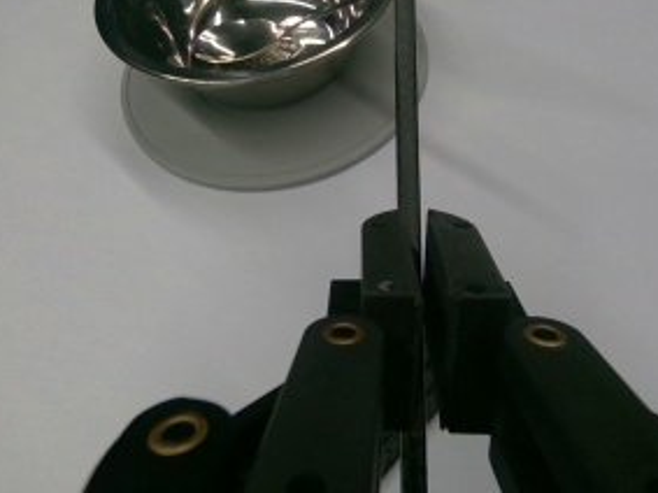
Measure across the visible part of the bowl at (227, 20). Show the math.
Physical size ≈ 12.1 cm
Edge pixels: (96, 20), (377, 20)
Size in pixels = 377 − 96 = 281 px
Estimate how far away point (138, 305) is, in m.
0.20
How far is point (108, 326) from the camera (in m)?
0.20
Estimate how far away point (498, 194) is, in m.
0.22
